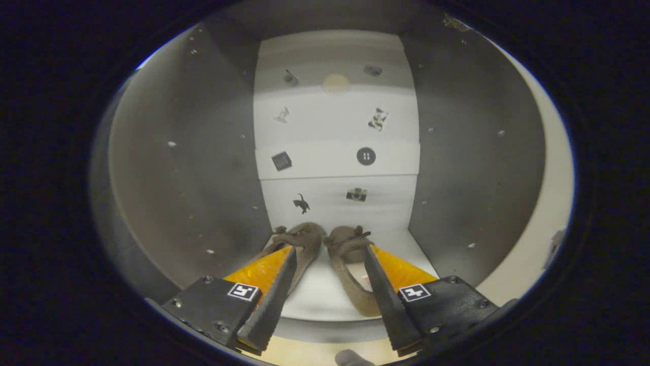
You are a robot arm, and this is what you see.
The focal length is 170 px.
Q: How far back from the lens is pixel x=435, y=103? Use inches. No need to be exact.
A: around 8 inches
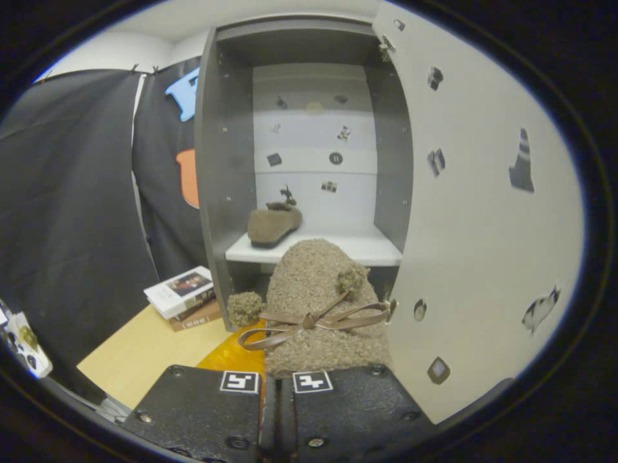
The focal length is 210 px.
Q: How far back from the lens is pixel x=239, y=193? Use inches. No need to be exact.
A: around 18 inches
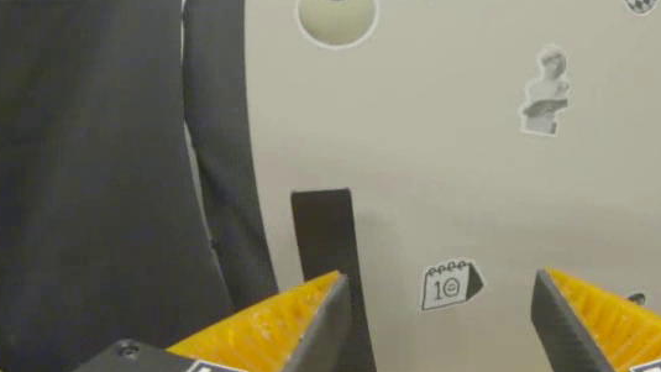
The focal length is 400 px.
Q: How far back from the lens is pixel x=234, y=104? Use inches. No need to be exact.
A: around 40 inches
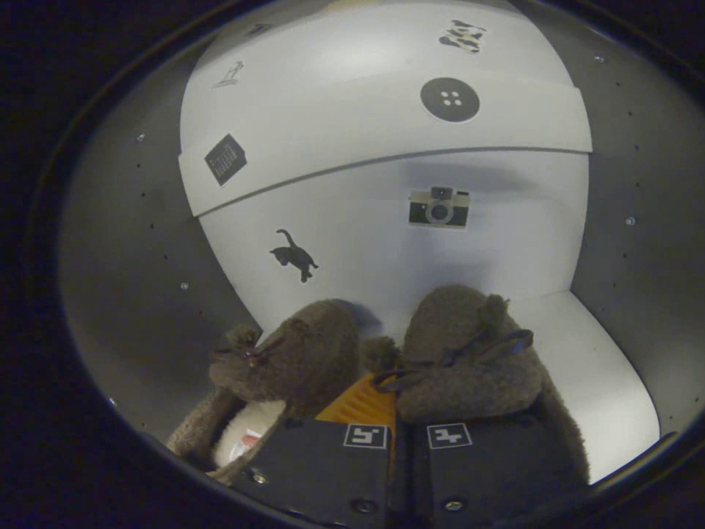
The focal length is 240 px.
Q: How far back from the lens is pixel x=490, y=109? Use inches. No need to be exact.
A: around 4 inches
